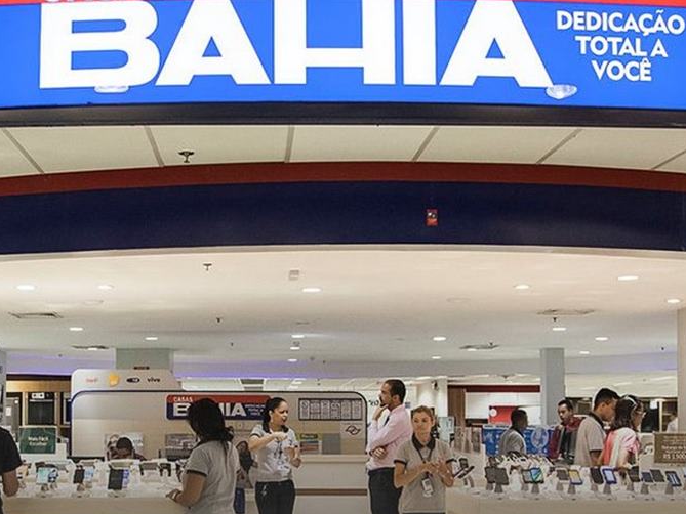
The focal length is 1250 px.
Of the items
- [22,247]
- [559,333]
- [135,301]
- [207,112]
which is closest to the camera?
[207,112]

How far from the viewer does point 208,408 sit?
606cm

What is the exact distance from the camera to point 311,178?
776 centimetres

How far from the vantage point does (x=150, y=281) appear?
1038 cm

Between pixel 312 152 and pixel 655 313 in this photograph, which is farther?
pixel 655 313

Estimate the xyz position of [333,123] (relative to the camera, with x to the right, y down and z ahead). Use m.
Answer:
(-0.03, -0.42, 3.93)

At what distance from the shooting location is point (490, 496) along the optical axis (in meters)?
7.40

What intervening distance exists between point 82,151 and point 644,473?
12.9 feet

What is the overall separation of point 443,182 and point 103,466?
9.33 feet

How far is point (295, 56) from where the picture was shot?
3.99m

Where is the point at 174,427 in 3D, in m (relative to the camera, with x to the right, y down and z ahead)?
(-1.80, 1.83, 13.47)

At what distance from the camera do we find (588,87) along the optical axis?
401 cm

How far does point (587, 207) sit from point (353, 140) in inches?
75.4

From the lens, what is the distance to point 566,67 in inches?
159

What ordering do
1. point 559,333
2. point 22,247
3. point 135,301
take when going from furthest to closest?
point 559,333
point 135,301
point 22,247

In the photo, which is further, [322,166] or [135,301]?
[135,301]

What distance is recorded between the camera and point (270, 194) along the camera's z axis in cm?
779

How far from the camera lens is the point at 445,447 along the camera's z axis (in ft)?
25.0

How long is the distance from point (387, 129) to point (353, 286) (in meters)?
4.50

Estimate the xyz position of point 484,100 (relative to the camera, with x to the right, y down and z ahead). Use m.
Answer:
(0.44, -0.49, 3.92)

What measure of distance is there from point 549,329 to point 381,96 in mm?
13207

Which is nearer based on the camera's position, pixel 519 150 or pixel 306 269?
pixel 519 150

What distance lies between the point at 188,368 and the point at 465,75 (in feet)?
80.0
